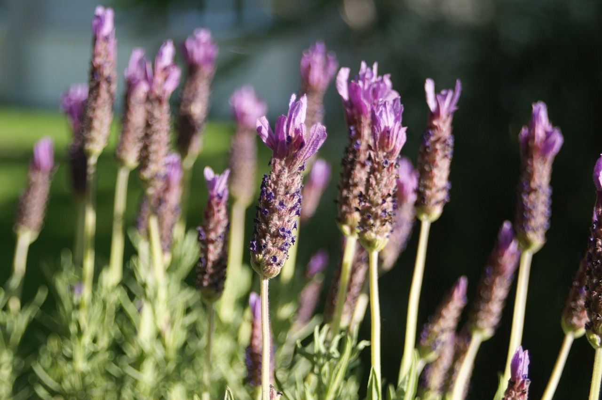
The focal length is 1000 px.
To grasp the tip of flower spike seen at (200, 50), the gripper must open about 1.0 cm.
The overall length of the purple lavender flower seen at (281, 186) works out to 3.7 cm.
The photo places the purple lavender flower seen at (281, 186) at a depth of 20.2 cm.
